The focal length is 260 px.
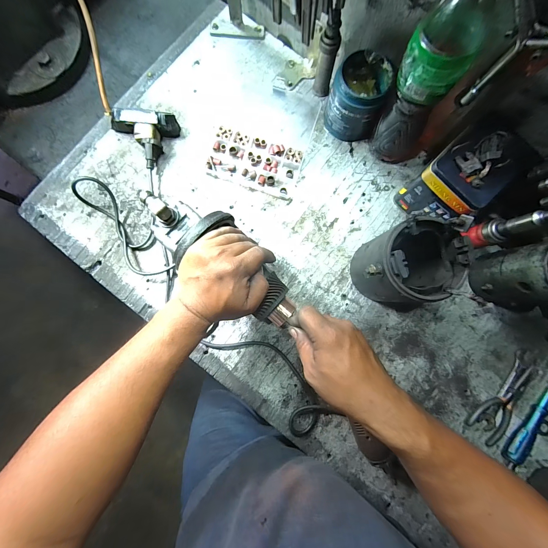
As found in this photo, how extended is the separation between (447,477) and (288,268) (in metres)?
0.334

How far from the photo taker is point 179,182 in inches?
19.10

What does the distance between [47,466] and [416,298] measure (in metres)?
0.401

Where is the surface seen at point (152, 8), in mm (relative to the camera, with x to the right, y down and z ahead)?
(-269, -587, 569)

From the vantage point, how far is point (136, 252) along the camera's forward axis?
47.1 cm

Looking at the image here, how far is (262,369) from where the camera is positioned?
45.2 cm

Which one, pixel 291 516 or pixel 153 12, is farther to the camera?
pixel 153 12

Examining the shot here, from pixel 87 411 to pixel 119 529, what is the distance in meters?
1.651

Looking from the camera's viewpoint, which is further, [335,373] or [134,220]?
[134,220]

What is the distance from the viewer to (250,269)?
30.9 centimetres

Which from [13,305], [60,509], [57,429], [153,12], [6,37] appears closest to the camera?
[60,509]

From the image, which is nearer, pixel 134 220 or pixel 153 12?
pixel 134 220

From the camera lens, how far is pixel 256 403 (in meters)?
0.446

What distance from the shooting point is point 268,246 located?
18.67 inches

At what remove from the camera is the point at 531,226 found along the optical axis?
335mm

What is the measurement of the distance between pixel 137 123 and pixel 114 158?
0.275 ft

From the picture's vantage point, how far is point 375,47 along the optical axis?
401mm

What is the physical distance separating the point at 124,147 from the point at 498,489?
71.7cm

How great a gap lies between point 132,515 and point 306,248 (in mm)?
1731

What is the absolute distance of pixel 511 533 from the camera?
0.759ft

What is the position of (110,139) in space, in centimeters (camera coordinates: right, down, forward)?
(-31.4, -25.8, 49.3)

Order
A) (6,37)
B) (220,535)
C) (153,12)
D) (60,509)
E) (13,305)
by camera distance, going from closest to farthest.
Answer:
(60,509), (220,535), (6,37), (153,12), (13,305)

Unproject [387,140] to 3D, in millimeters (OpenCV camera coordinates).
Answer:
(192, -226, 436)
